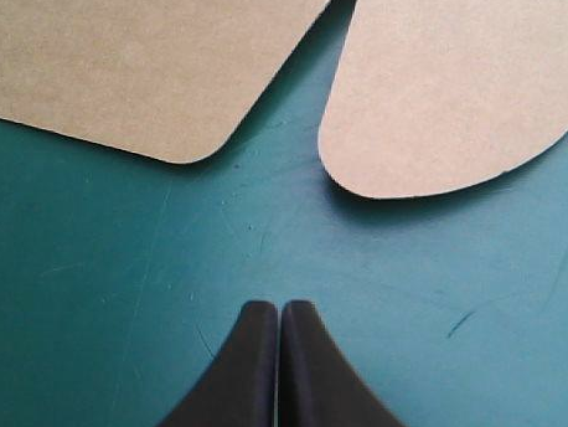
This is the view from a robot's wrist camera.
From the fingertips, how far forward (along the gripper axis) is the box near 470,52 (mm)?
115 millimetres
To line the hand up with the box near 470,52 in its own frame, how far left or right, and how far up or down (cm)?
6.9 centimetres to the right and 4.0 centimetres up
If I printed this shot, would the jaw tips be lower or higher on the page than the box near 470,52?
lower
